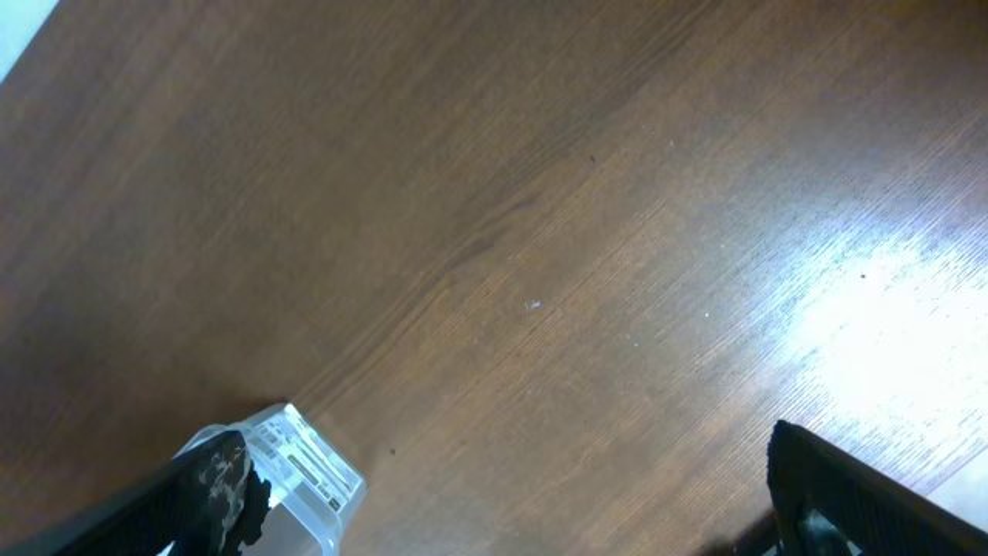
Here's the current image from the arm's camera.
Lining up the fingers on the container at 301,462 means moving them 146 mm to the left and 218 mm down.
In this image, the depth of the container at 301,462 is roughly 383 mm.
